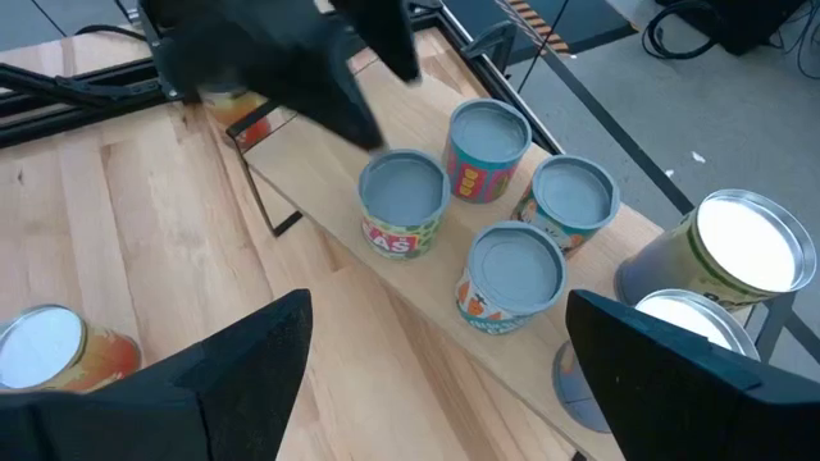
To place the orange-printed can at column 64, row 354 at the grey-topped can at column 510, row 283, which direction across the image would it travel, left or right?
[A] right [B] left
A
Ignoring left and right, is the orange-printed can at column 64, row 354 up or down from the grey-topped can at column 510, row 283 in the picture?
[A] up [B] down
B
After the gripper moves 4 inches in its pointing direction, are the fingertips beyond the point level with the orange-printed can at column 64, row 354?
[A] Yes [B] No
B
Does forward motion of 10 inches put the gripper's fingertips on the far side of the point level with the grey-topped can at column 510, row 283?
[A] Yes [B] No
A
